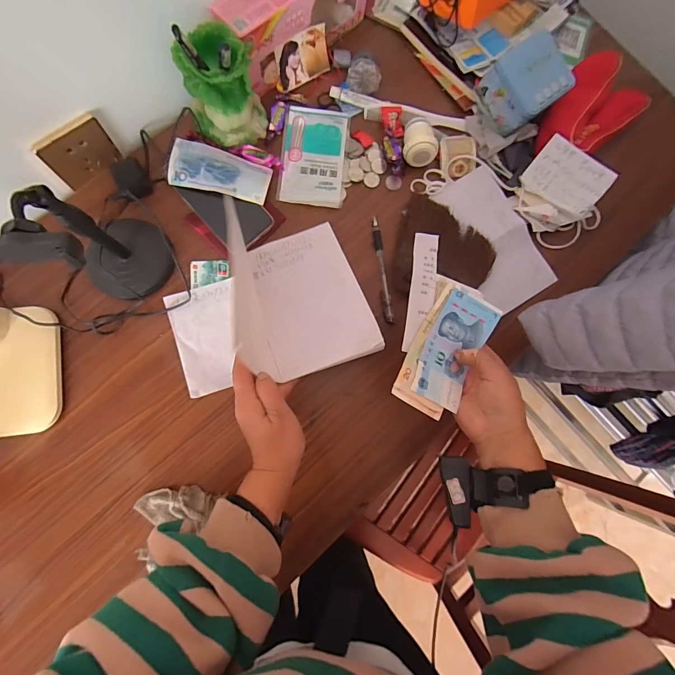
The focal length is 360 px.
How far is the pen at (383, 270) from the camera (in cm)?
52.2
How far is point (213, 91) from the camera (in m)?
0.431
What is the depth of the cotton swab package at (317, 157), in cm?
53.9
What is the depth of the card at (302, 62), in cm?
53.6
